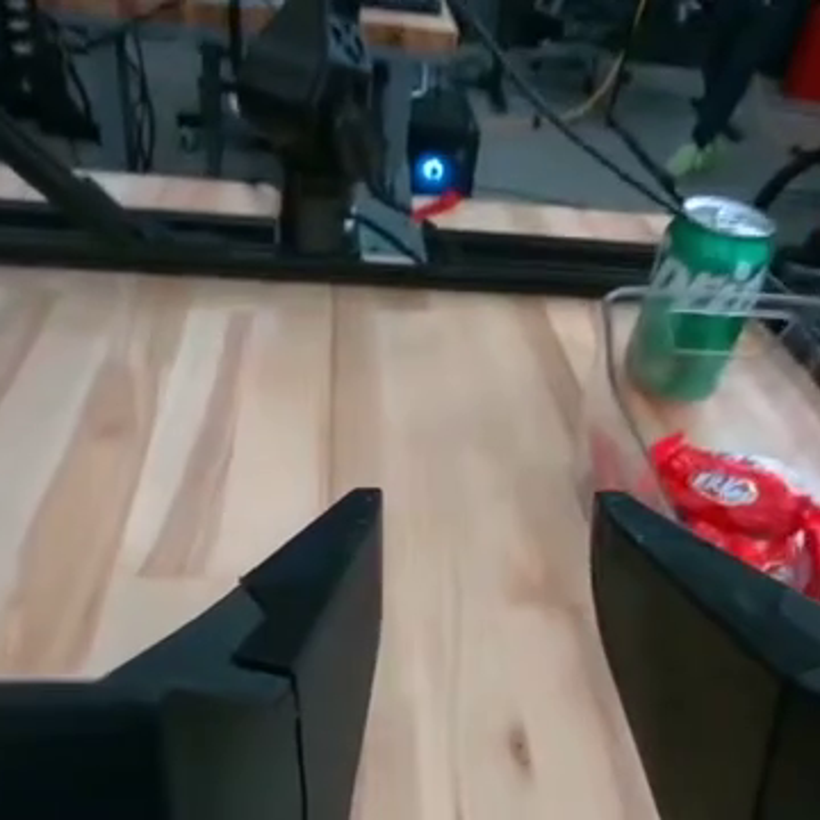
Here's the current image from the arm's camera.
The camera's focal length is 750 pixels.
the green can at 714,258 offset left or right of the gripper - 0.15 m to the right
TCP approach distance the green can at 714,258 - 0.34 m
